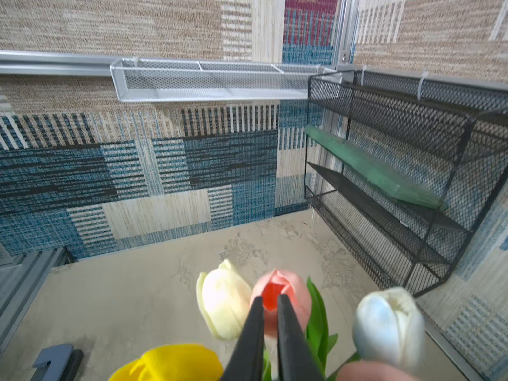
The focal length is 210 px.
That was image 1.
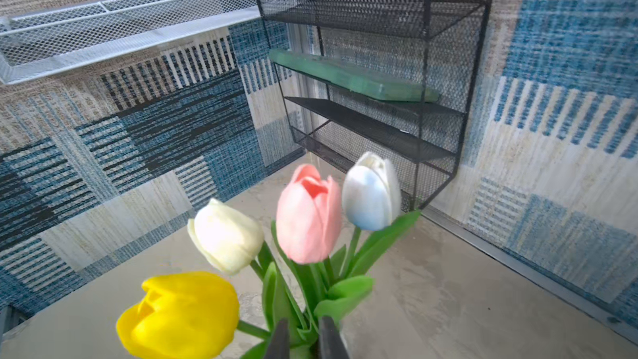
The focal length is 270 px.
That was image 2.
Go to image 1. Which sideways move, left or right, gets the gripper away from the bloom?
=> Left.
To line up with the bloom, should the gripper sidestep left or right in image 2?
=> Left.
